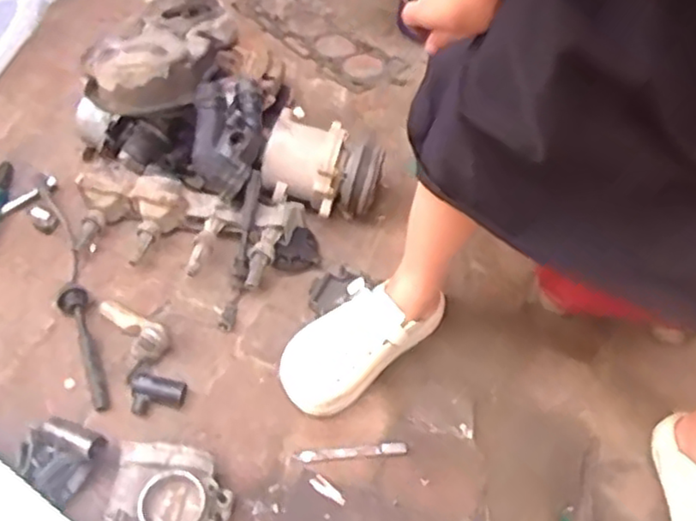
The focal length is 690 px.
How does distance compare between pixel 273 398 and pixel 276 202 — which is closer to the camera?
pixel 273 398

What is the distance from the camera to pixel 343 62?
1.25 meters

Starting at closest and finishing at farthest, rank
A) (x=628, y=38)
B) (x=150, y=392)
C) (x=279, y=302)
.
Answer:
(x=628, y=38)
(x=150, y=392)
(x=279, y=302)

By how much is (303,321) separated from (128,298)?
0.763 feet

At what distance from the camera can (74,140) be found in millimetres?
1057

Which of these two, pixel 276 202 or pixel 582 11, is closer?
pixel 582 11

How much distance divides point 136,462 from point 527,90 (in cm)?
53.5

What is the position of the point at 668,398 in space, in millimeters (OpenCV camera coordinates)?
(418, 181, 895)

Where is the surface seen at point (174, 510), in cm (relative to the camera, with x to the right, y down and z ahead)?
(-18.0, 25.9, 71.2)

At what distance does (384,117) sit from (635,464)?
65.6 centimetres

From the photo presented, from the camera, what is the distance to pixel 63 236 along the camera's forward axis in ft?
3.12

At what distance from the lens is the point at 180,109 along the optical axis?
3.071 feet

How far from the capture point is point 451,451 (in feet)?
2.70

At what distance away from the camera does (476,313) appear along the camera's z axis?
3.084 ft

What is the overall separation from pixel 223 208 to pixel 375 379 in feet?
1.01

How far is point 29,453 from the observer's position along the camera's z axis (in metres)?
0.72

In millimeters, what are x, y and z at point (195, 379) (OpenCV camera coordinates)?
(-187, 145, 836)

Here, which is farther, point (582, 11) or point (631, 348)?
point (631, 348)

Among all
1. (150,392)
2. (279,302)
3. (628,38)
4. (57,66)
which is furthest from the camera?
(57,66)

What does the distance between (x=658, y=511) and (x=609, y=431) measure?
11.1 cm

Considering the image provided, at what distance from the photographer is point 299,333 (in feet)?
2.81

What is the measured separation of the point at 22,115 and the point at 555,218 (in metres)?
0.86

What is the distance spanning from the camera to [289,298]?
92.9 cm
